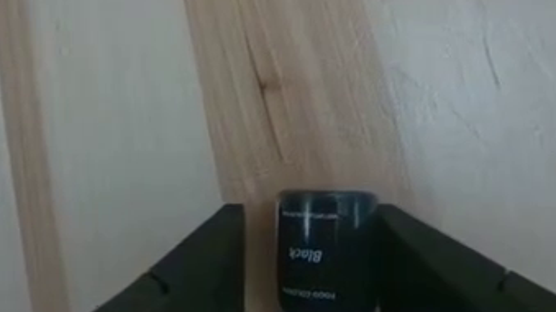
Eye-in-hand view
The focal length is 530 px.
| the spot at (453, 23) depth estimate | 4.2 in. |
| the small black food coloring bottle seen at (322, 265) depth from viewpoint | 3.5 in. |
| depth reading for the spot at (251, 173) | 4.2 in. |
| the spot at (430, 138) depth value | 4.2 in. |
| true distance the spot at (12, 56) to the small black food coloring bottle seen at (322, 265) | 3.0 in. |
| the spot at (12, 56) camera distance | 4.2 in. |
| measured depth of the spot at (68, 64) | 4.2 in. |
